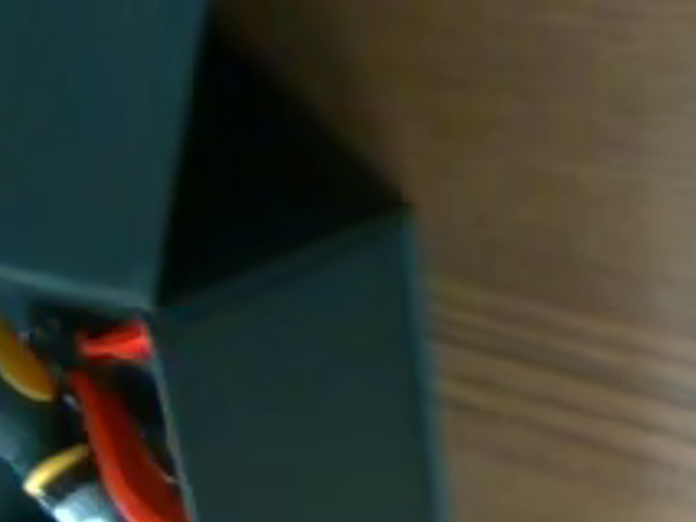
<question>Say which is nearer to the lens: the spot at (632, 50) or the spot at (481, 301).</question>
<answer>spot at (632, 50)</answer>
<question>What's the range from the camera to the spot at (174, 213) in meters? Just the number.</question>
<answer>0.258</answer>
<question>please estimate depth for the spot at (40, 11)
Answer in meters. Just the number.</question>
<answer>0.250</answer>
